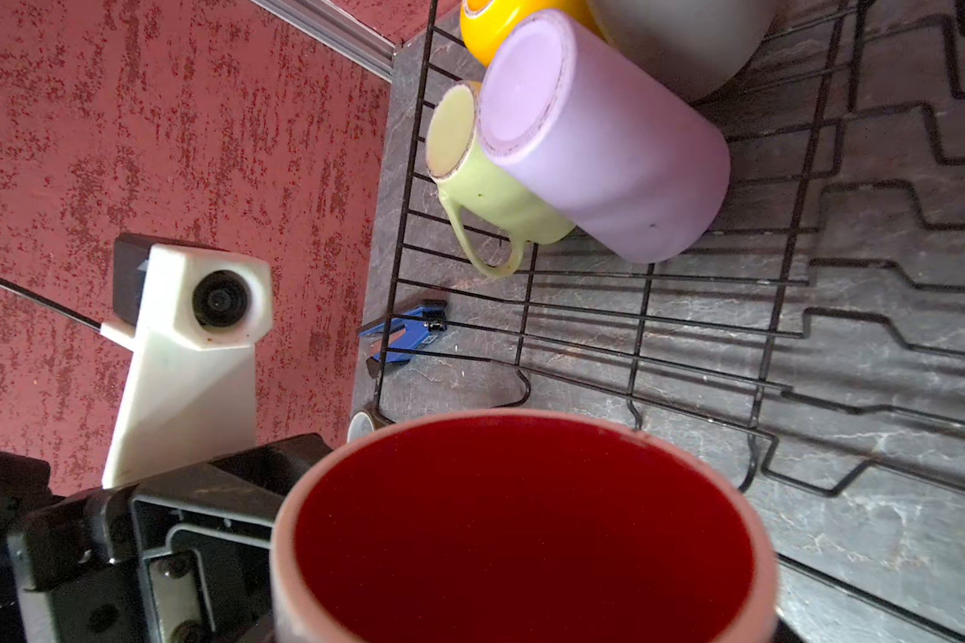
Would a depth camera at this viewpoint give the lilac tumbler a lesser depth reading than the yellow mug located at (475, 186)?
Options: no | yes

yes

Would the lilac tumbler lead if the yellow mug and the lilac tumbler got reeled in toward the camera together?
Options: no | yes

yes

